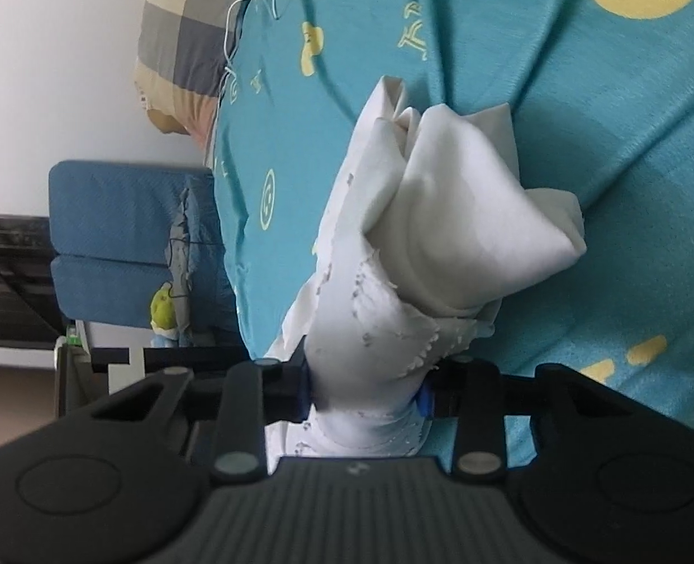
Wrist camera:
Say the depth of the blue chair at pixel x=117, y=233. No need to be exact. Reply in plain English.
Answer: Looking through the camera, the blue chair at pixel x=117, y=233 is about 131 centimeters away.
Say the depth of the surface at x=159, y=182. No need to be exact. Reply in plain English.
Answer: Looking through the camera, the surface at x=159, y=182 is about 128 centimeters away.
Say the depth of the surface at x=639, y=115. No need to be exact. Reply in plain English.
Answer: Looking through the camera, the surface at x=639, y=115 is about 13 centimeters away.
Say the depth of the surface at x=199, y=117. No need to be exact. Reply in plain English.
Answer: Looking through the camera, the surface at x=199, y=117 is about 90 centimeters away.
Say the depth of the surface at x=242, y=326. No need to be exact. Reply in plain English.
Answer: Looking through the camera, the surface at x=242, y=326 is about 61 centimeters away.
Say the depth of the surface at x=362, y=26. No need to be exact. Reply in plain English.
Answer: Looking through the camera, the surface at x=362, y=26 is about 32 centimeters away.
